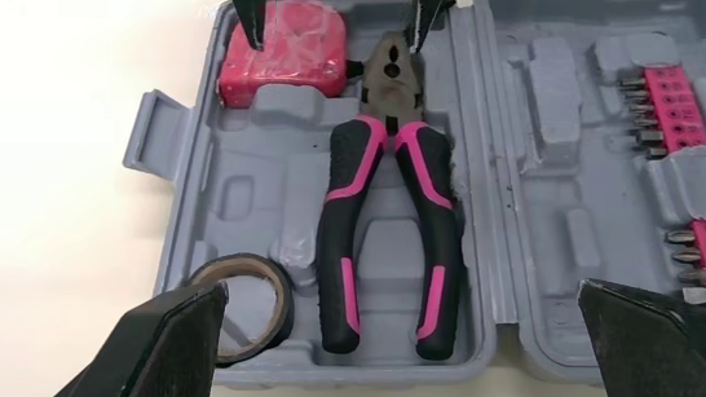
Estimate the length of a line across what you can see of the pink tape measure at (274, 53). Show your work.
Real size: about 5.8 cm
Edge pixels: (226, 53), (345, 53)
Apparent size = 345 - 226 = 119 px
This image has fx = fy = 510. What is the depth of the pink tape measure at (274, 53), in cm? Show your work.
Distance from the camera = focal length * real size / apparent size = 510 * 5.8 / 119 = 24.9 cm
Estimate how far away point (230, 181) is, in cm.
22.0
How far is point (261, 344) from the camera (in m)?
0.173
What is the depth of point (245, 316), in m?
0.185
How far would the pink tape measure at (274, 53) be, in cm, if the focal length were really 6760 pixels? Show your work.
Distance from the camera = focal length * real size / apparent size = 6760 * 5.8 / 119 = 329.5 cm
